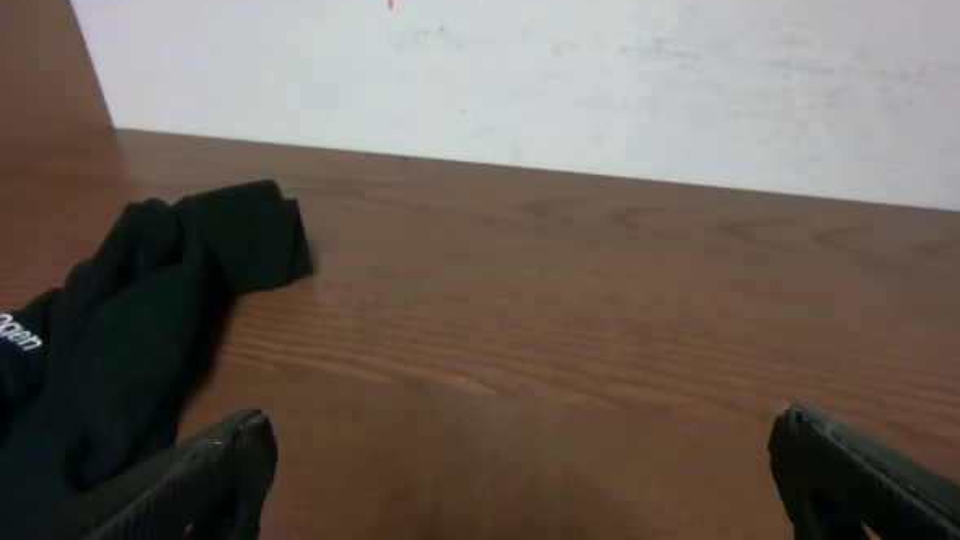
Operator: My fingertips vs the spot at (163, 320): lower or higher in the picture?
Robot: lower
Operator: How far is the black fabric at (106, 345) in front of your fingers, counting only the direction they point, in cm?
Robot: 14.6
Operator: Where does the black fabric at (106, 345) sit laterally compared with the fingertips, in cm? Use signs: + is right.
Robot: -21.3
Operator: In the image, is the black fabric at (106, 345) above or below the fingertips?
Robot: above
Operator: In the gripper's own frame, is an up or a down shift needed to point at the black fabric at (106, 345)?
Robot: down
